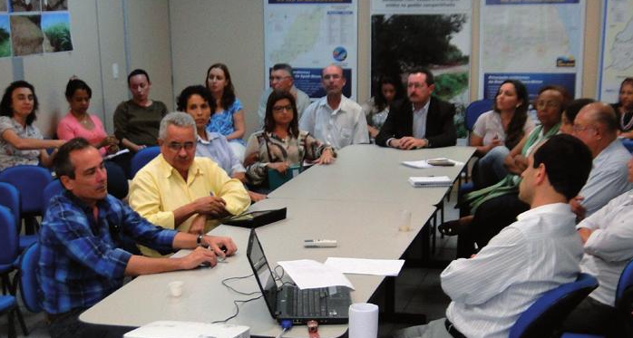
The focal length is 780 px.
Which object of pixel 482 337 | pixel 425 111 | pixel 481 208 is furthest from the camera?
pixel 425 111

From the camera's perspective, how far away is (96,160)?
10.9 feet

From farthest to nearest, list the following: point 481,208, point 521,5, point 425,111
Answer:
point 521,5
point 425,111
point 481,208

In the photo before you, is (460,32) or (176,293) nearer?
(176,293)

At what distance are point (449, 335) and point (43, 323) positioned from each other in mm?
3029

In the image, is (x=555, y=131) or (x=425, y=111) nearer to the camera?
(x=555, y=131)

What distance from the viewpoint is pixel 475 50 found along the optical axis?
8.54m

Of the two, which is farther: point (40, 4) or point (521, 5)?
point (521, 5)

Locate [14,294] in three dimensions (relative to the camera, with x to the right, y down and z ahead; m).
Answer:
(-1.88, 0.78, 4.87)

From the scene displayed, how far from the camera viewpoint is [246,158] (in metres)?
5.88

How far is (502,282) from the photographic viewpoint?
104 inches

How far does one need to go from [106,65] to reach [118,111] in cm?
70

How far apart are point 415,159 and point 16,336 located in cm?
308

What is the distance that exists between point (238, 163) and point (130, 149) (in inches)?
71.0

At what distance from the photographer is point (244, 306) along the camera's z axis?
2884mm

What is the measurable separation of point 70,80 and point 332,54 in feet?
9.90

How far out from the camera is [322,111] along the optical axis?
280 inches

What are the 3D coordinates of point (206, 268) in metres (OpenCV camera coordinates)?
(-0.47, 0.43, 3.34)

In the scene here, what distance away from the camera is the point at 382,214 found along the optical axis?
427cm

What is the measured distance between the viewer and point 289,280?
3121mm

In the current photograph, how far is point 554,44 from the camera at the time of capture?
8316 millimetres

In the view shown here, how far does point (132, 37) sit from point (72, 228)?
18.4ft

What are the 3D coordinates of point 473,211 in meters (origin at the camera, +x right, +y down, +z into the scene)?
(1.10, 0.30, 5.50)
